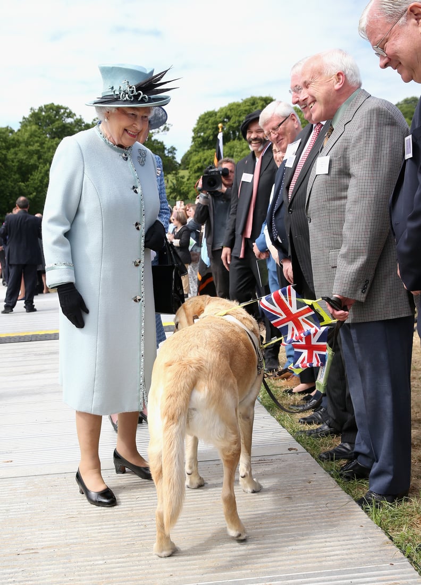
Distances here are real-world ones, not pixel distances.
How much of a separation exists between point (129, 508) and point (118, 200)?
177cm

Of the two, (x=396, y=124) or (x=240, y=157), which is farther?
(x=240, y=157)

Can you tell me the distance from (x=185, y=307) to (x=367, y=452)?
1.48 m

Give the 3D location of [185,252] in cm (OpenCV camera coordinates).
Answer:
(-54, -87, 1228)

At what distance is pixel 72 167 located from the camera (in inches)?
124

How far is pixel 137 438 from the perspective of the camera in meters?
4.41

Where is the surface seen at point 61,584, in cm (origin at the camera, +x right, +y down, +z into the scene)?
(-66, 129, 248)

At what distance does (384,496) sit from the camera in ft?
10.2

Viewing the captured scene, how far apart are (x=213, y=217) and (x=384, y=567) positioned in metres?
5.94

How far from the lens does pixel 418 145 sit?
2.39 metres

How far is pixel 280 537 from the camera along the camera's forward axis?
2803 millimetres

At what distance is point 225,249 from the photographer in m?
6.73

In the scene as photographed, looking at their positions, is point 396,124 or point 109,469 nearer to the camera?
point 396,124

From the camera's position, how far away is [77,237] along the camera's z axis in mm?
3238

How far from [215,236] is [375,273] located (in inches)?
195

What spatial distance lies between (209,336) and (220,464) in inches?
51.1

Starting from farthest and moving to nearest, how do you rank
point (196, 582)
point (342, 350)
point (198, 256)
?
1. point (198, 256)
2. point (342, 350)
3. point (196, 582)

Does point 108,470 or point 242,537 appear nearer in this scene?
point 242,537

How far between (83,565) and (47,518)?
23.1 inches

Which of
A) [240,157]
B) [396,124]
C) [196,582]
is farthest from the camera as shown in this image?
[240,157]

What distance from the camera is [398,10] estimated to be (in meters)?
2.44

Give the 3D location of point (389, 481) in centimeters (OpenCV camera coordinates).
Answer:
(97, 103, 306)

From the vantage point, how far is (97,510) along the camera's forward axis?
3203mm
